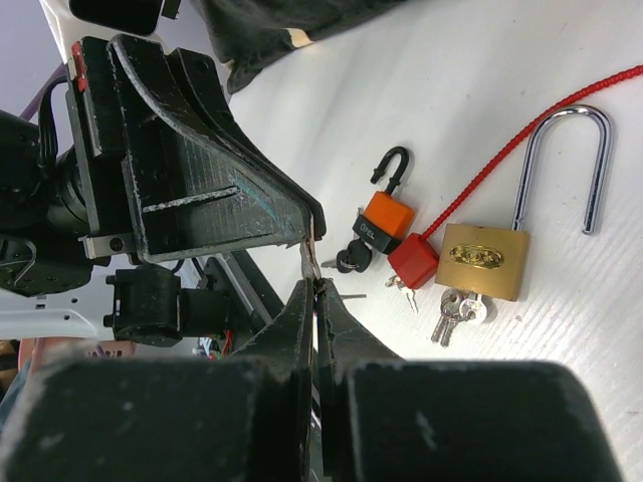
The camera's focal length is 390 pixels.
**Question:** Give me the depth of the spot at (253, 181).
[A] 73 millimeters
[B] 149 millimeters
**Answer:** [B]

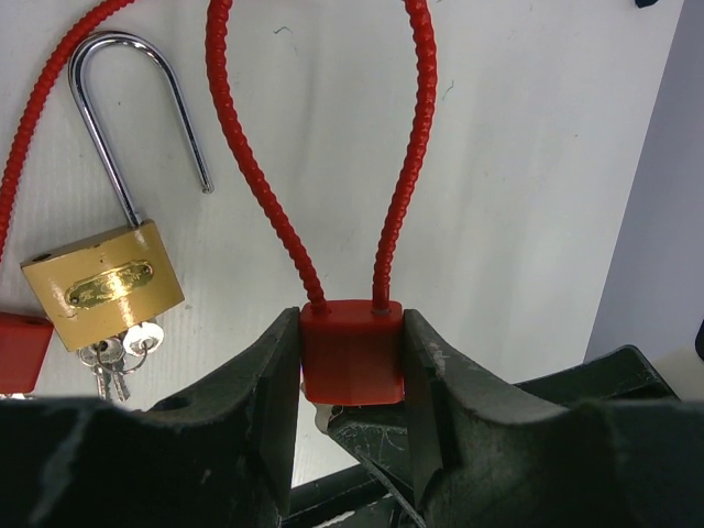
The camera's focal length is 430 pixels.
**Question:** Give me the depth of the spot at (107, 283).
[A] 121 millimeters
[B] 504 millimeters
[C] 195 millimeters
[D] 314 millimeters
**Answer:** [C]

